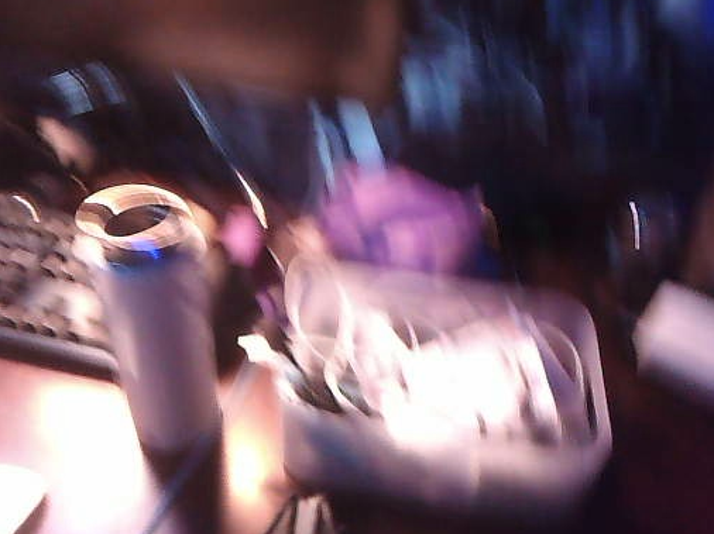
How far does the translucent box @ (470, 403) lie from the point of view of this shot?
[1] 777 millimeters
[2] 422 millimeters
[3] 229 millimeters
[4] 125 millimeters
[2] 422 millimeters
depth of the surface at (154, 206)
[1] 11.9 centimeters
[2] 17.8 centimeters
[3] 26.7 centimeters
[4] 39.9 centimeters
[4] 39.9 centimeters
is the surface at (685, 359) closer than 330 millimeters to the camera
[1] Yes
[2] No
[2] No
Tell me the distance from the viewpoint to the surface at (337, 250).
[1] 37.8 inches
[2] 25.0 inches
[2] 25.0 inches
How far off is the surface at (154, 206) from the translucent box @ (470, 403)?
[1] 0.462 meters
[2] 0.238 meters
[2] 0.238 meters
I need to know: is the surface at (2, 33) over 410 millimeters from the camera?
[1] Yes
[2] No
[1] Yes
